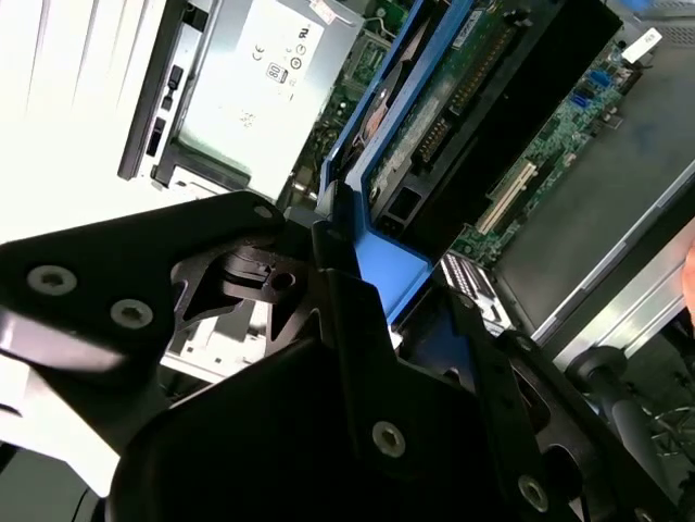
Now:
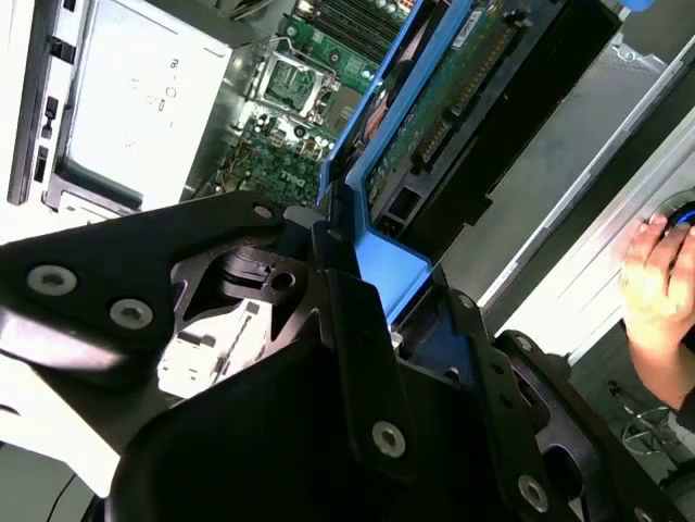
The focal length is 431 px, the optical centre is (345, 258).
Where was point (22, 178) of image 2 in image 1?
[136, 152]
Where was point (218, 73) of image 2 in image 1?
[347, 43]
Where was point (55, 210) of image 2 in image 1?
[165, 185]
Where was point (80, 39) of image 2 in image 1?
[213, 5]
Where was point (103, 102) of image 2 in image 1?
[225, 73]
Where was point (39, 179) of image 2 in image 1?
[152, 153]
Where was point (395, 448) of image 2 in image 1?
on the gripper
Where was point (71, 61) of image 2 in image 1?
[201, 28]
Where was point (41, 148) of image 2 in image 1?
[158, 120]
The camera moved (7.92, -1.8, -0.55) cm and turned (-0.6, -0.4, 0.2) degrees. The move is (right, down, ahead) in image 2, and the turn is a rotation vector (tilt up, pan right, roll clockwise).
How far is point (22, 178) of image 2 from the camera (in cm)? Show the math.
Match in image 1: (136, 152)
Lens distortion: small
Without the rotation = (136, 152) rotated by (0.6, 0.4, -0.2) degrees = (139, 148)
Shift in x = 139 - 22 = 117 px
Pixels from centre = 139 - 345 = -206 px
Depth = (focal length * move right - pixels from centre * move ahead) / shift = (431 * 7.92 - (-206) * (-0.55)) / 117 = (3413.52 - 113.3) / 117 = 3300.22 / 117 = 28.2 cm
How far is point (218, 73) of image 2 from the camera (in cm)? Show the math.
Match in image 1: (347, 43)
Lens distortion: small
Without the rotation = (347, 43) rotated by (0.6, 0.4, -0.2) degrees = (349, 37)
Shift in x = 349 - 218 = 131 px
Pixels from centre = 349 - 345 = 4 px
Depth = (focal length * move right - pixels from centre * move ahead) / shift = (431 * 7.92 - 4 * (-0.55)) / 131 = (3413.52 - (-2.2)) / 131 = 3415.72 / 131 = 26.1 cm
